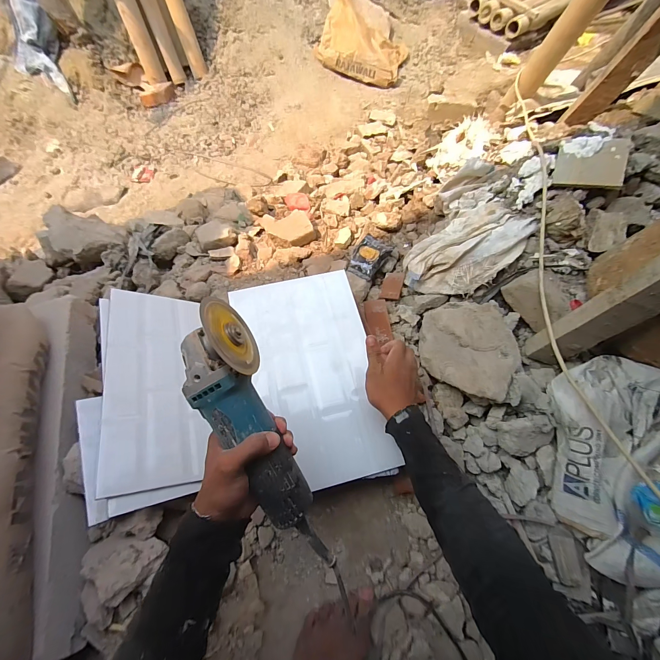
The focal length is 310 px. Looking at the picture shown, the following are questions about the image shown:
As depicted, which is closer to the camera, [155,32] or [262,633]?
[262,633]

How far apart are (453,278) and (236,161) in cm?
94.6

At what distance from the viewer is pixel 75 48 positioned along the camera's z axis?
1.34 meters

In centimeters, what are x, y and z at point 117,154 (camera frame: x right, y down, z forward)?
(-84.1, -69.4, 121.9)

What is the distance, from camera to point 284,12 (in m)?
1.39

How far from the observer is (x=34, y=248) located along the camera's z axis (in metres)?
1.05

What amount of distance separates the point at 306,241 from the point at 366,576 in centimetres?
78.4

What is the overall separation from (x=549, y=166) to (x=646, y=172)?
0.19m

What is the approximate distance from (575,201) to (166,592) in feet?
2.92

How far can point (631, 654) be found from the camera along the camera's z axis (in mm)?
492

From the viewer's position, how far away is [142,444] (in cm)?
48.9

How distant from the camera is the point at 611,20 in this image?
151.5 centimetres

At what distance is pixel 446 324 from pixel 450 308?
0.04 meters

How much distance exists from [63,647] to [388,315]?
2.436 ft

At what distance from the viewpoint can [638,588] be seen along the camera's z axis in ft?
1.65

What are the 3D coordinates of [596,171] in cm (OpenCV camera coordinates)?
(52.4, -31.1, 60.5)

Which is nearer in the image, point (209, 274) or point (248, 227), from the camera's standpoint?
point (209, 274)

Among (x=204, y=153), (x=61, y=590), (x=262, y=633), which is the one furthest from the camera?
(x=204, y=153)

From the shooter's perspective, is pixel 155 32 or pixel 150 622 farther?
pixel 155 32

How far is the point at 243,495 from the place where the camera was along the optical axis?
333 millimetres

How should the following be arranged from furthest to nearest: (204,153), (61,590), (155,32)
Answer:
1. (155,32)
2. (204,153)
3. (61,590)

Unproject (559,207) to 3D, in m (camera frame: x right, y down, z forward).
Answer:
(0.458, -0.244, 0.615)

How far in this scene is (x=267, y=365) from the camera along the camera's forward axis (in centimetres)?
57.1
